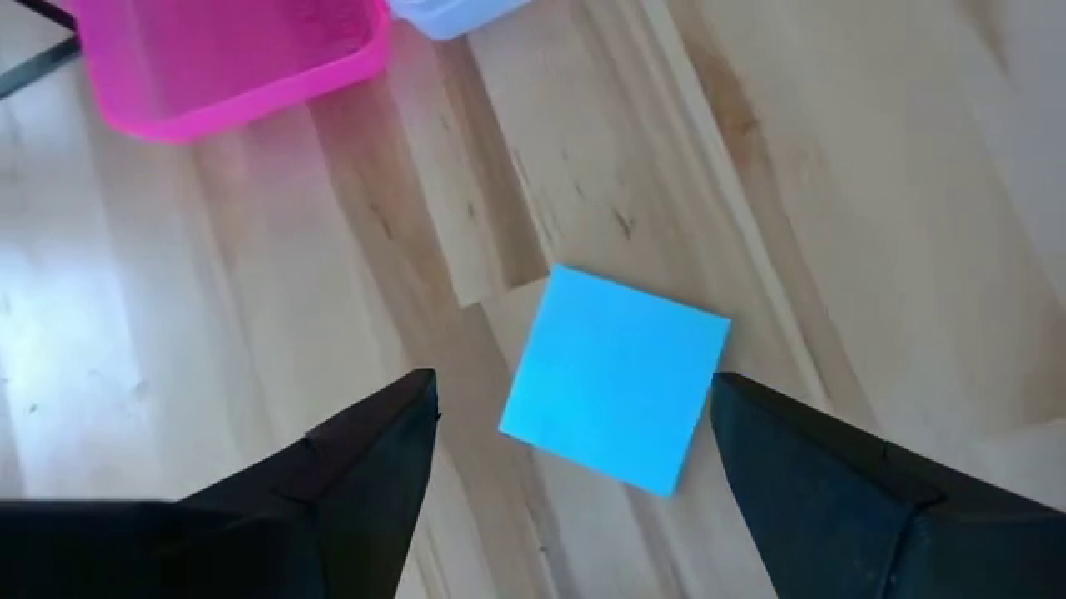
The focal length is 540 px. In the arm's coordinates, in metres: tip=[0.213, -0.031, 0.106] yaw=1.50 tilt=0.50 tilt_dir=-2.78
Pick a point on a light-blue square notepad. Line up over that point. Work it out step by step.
Light-blue square notepad: pixel (623, 348)
Going straight down, the gripper lands at: (626, 378)
Offset right in the image: about -0.001 m
Offset up in the image: about 0.012 m
Image right, in the arm's axes = (cos(yaw), sin(yaw)) = (cos(1.50), sin(1.50)) = (0.071, 0.997)
Image up, in the arm's axes = (-sin(yaw), cos(yaw)) = (-0.997, 0.071)
Move = offset right * image right + offset up * image up = -0.001 * (0.071, 0.997) + 0.012 * (-0.997, 0.071) = (-0.012, 0.000) m
Goal = tip + move = (0.213, -0.031) + (-0.012, 0.000) = (0.201, -0.031) m
Distance to move = sqrt((-0.012)^2 + 0.000^2) = 0.012 m
Lined up already (within 0.02 m)? 0.012 < 0.02, so yes
